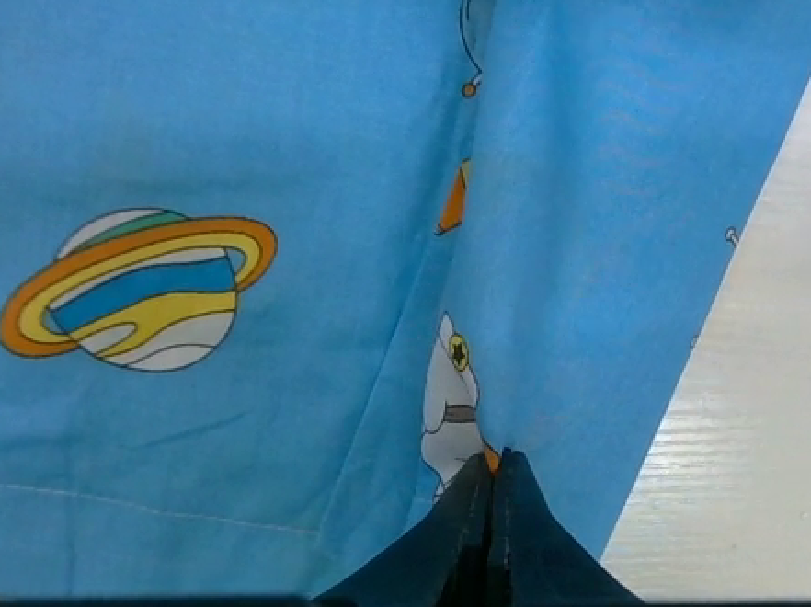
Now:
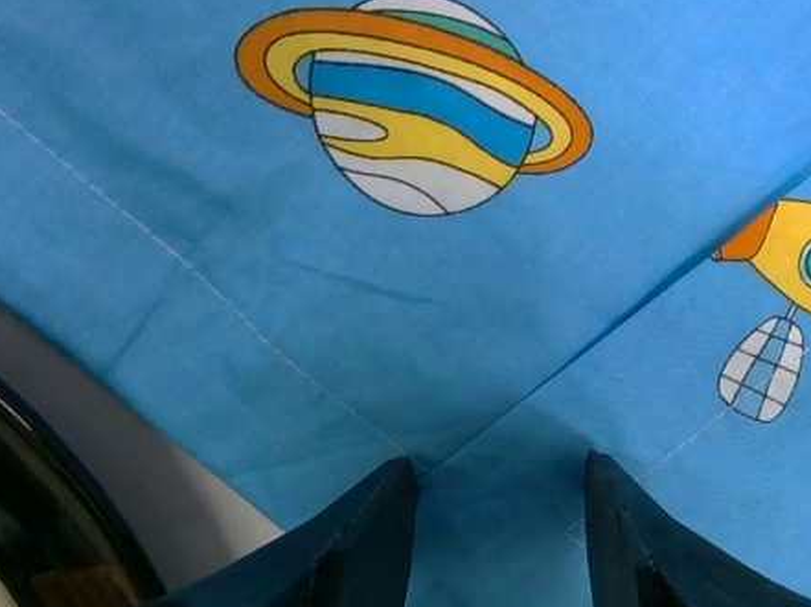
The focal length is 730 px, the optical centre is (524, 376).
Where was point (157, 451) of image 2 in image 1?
out of view
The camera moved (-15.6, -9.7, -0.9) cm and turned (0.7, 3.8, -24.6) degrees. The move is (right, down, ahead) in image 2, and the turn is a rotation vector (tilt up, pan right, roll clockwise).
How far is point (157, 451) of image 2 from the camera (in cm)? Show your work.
Same point in image 1: out of view, so can't triangulate
Estimated depth ≈ 14.8 cm
